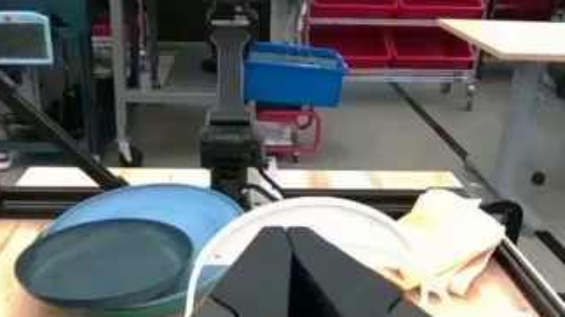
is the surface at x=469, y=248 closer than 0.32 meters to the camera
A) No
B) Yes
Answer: A)
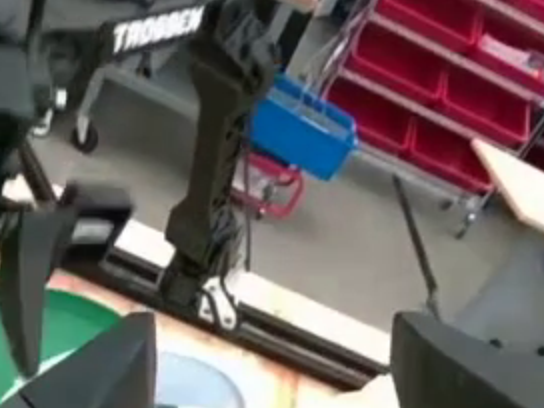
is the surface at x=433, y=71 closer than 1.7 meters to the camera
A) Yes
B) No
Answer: B)
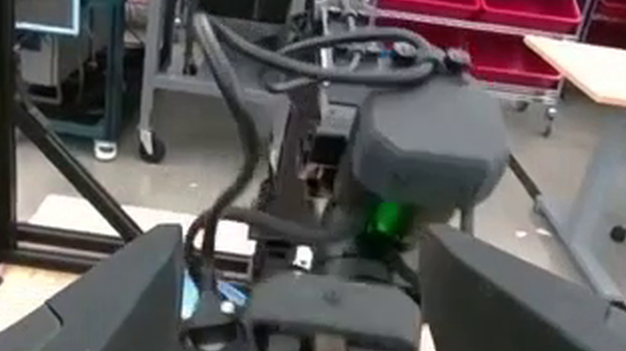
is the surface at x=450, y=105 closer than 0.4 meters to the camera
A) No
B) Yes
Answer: B)
